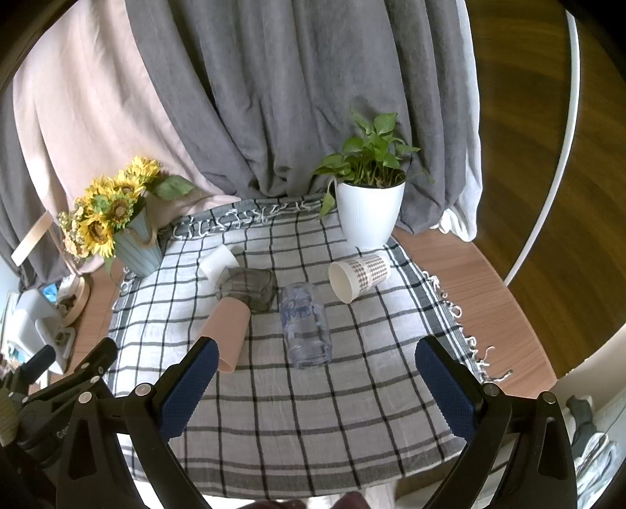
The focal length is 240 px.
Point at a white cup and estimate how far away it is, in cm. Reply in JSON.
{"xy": [219, 262], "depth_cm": 43.5}
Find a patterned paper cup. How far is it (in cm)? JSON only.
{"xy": [360, 276], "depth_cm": 38.4}
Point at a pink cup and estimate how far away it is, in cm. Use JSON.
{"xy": [229, 327], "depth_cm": 33.4}
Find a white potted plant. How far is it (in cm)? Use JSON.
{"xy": [367, 211], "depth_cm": 43.1}
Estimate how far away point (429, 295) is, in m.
0.406
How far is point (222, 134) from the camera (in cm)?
42.7
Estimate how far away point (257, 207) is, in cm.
59.7
